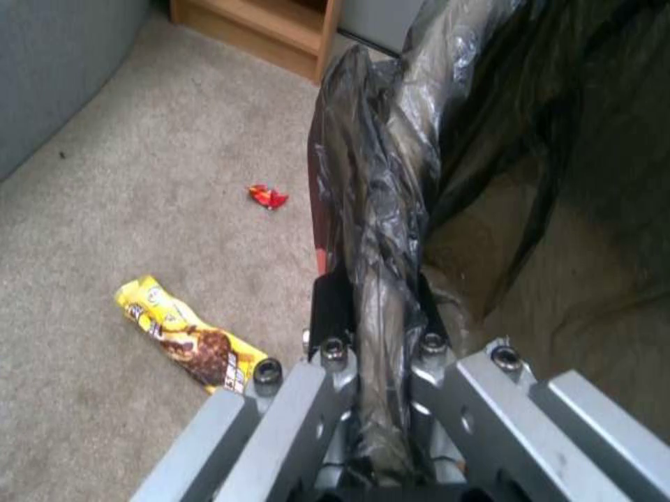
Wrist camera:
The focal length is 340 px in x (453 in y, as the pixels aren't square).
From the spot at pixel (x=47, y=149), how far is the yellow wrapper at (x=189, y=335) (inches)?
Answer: 14
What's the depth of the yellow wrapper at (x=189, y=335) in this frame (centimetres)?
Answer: 45
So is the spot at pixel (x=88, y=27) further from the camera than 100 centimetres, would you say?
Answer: No
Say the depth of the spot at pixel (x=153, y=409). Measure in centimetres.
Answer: 40
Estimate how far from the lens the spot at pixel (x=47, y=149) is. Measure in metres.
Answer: 0.55
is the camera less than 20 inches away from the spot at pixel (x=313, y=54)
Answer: No
